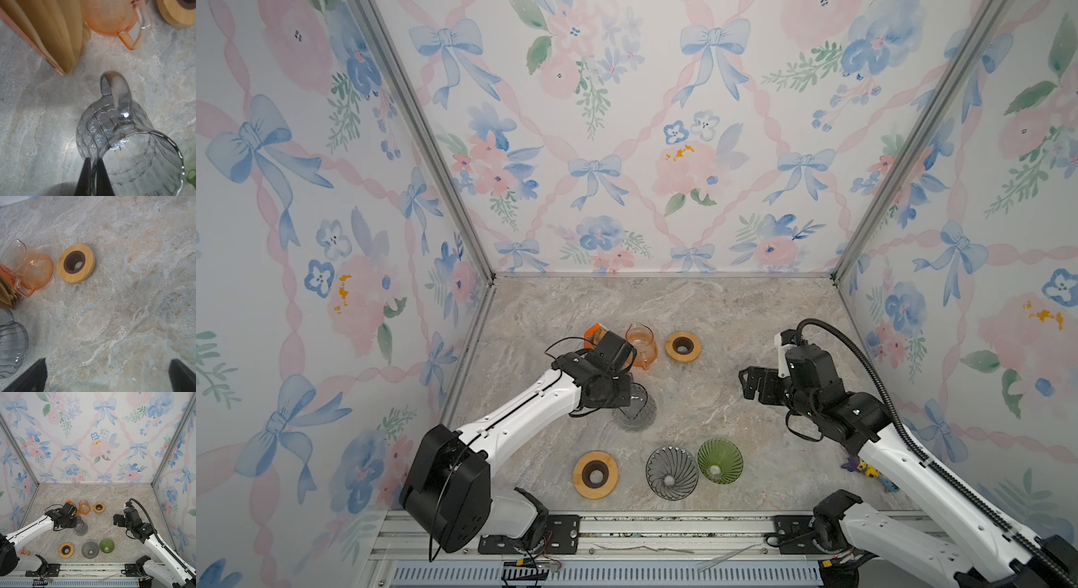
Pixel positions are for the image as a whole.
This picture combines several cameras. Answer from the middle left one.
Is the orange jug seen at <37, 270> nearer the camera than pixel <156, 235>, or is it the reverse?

That would be pixel <156, 235>.

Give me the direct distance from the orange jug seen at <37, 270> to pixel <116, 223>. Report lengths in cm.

The distance is about 26.2 cm.

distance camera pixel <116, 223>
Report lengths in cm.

Looks like 35.3 cm.

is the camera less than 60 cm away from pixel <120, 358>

Yes.

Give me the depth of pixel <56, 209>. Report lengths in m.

0.458 m.

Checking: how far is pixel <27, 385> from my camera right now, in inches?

Looks like 2.8 in.

